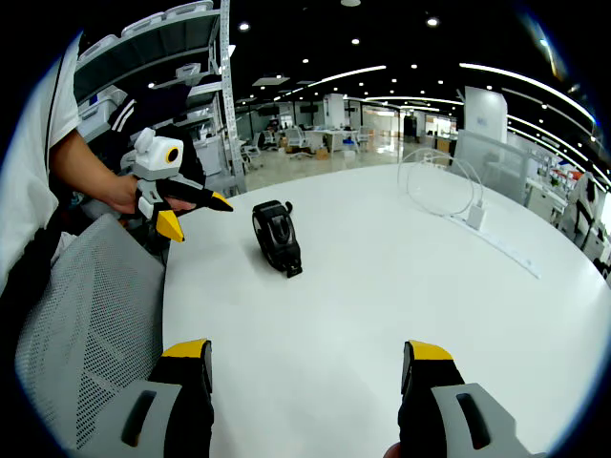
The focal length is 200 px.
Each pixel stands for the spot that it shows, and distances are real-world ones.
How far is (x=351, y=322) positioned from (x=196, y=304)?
8.18 inches

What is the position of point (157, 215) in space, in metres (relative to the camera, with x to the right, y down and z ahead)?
(-0.183, -0.034, 0.192)

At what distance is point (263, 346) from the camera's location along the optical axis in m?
0.184

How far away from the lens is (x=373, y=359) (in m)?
0.163

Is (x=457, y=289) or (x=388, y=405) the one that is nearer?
(x=388, y=405)

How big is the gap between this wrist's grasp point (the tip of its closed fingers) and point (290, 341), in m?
0.078

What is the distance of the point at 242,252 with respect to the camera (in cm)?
34.3

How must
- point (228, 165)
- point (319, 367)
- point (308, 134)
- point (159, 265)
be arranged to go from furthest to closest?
point (308, 134) → point (228, 165) → point (159, 265) → point (319, 367)

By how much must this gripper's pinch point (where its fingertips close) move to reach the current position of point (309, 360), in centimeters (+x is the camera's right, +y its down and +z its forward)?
(-0.3, 5.0, 4.4)

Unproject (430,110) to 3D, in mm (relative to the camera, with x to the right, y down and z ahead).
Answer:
(3622, -3970, 4257)

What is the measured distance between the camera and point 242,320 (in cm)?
21.7

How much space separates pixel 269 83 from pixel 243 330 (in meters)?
6.123

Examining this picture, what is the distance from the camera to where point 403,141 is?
4.639m

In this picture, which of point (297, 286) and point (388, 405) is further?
point (297, 286)

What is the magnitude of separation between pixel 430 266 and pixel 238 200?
0.524 metres

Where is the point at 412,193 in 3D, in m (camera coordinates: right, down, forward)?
(0.295, -0.141, 0.508)

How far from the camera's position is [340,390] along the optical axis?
5.54 inches

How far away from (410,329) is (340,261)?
143 mm

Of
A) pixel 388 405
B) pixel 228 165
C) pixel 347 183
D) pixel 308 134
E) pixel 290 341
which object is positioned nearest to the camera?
pixel 388 405

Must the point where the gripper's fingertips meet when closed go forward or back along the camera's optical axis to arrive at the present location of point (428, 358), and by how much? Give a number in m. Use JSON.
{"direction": "back", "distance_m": 0.049}

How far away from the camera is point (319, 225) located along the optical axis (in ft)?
1.292

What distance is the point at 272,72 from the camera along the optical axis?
12.326 ft

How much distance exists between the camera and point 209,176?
1.168 m

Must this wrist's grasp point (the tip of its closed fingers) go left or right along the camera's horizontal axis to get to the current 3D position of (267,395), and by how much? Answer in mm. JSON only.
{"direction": "left", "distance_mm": 40}

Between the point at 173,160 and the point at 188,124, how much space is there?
226.0 cm

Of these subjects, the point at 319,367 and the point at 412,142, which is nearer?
the point at 319,367

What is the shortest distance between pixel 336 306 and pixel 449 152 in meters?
6.126
